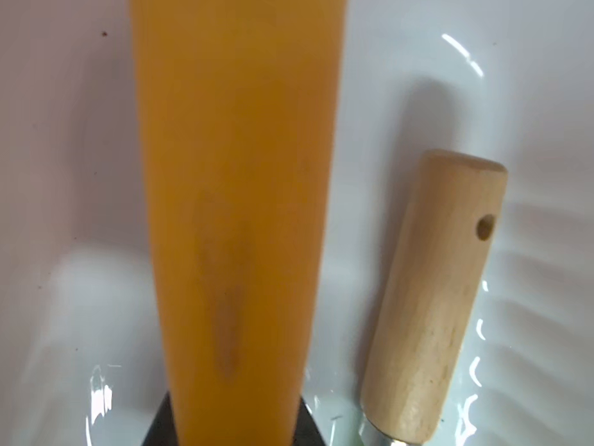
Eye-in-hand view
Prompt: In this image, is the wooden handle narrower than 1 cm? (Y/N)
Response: N

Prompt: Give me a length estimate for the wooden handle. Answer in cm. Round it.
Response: 8

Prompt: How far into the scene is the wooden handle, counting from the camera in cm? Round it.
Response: 11

